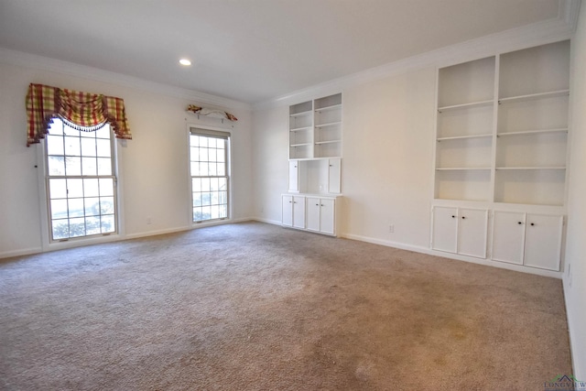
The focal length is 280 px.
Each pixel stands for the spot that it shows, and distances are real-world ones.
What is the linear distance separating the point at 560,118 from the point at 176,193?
19.8 ft

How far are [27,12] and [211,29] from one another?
6.05ft

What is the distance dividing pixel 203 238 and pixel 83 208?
6.44 ft

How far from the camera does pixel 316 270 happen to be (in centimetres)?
341

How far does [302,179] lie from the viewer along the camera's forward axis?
6.02 m

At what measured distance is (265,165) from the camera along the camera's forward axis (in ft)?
22.0

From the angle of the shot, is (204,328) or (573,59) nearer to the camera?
(204,328)

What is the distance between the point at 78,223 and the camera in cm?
455

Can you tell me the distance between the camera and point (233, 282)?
9.96 ft

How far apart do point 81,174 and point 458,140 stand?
5.83 meters

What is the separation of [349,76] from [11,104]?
5051 mm

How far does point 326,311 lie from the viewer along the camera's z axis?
2389 mm

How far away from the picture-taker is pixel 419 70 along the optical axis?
4.09 meters

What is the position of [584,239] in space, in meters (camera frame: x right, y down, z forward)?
(1.67, 0.25, 1.60)

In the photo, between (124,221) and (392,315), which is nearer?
(392,315)

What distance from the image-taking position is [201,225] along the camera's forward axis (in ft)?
20.0

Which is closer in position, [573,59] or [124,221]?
[573,59]

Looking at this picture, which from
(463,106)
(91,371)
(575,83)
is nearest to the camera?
(91,371)

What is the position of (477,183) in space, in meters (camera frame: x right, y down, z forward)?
(2.53, -0.16, 3.84)

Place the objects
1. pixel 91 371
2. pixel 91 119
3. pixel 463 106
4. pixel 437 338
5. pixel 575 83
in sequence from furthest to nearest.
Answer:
pixel 91 119 > pixel 463 106 > pixel 575 83 > pixel 437 338 > pixel 91 371

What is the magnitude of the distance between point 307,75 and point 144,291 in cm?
404

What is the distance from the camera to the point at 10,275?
323 cm

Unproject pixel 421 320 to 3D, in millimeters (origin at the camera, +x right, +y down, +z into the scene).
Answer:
(1032, 1006, 2242)
